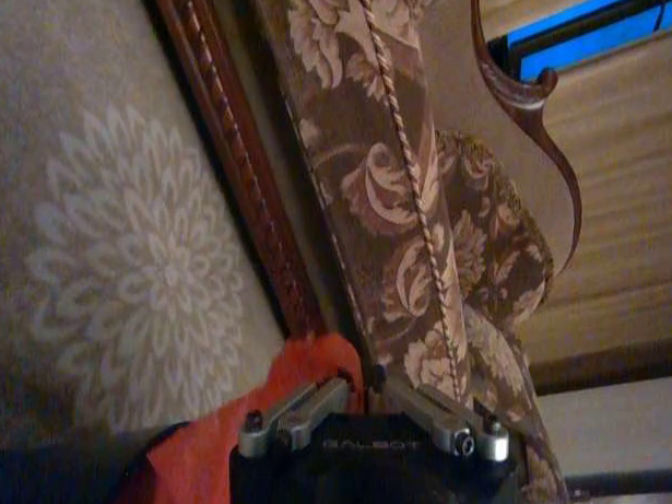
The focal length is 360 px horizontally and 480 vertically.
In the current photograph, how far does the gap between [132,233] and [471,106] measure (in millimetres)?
1288

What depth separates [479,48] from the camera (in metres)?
1.389

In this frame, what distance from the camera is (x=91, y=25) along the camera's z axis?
1.792 feet

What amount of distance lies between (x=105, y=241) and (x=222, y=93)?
26.6 cm

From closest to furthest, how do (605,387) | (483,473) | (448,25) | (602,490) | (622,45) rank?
(483,473) → (448,25) → (622,45) → (602,490) → (605,387)

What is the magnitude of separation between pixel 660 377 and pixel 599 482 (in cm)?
94.9

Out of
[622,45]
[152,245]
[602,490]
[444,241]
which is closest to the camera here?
[152,245]

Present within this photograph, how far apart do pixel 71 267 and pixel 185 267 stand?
8.11 inches

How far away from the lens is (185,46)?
23.75 inches

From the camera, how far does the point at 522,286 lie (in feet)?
4.855

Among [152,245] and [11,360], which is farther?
[152,245]

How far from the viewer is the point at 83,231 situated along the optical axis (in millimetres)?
489

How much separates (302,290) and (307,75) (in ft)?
1.284

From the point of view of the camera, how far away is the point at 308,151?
584 mm

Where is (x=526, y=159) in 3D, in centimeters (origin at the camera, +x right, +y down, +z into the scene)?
(83.3, -30.5, 153.3)

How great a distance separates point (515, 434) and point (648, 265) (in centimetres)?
193.0

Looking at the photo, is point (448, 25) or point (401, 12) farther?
point (448, 25)

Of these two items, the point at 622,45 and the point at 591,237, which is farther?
the point at 591,237

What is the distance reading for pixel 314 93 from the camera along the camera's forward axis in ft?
1.774

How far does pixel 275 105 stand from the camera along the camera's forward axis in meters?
0.641

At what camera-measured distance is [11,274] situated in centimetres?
40.5

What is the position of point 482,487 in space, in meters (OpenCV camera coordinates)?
(0.046, 0.056, 0.110)

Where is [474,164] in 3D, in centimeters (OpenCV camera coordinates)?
(49.9, -23.6, 126.3)
